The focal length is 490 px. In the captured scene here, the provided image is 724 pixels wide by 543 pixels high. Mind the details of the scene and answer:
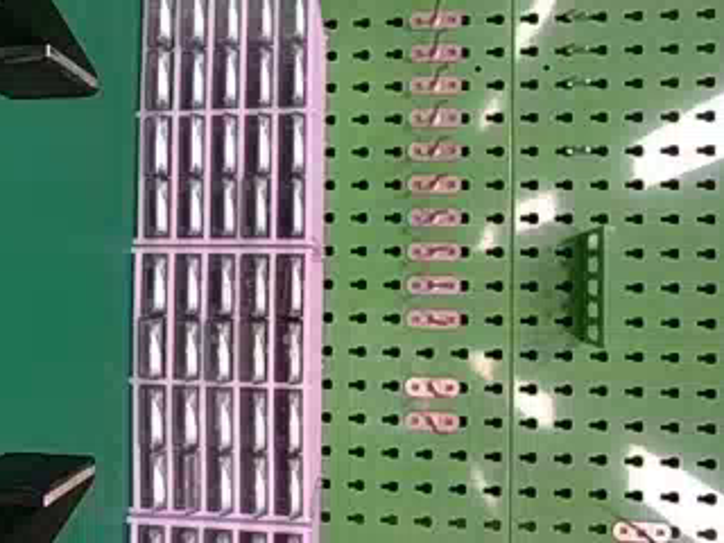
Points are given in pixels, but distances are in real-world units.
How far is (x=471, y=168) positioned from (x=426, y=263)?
155 millimetres

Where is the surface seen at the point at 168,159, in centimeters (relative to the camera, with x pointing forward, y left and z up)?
(58.5, 23.7, 13.7)

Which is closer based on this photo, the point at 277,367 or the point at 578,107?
the point at 277,367

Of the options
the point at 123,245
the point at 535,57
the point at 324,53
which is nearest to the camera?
the point at 123,245

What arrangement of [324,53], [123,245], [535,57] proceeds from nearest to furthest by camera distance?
1. [123,245]
2. [324,53]
3. [535,57]

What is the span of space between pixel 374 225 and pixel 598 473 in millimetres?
480

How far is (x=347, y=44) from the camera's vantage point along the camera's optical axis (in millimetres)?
740

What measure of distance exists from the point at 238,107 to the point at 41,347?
345 mm

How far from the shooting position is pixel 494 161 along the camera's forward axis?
0.729 m

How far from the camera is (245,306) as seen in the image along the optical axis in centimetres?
57.9

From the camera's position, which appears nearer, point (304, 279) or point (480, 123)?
point (304, 279)

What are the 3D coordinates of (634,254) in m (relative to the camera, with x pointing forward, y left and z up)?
(0.726, -0.392, 0.024)

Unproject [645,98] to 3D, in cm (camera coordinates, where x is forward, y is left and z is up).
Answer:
(72.7, -40.8, 25.0)

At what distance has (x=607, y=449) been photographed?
71.1cm

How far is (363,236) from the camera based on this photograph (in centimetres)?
73.0

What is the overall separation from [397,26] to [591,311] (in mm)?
505

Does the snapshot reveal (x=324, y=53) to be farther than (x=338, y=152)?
No

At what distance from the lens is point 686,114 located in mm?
725

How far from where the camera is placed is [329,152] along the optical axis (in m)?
0.743

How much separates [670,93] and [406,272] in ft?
1.505

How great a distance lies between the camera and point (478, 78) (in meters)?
0.734

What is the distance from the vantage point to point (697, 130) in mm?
724

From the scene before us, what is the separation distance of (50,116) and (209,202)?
0.192 meters
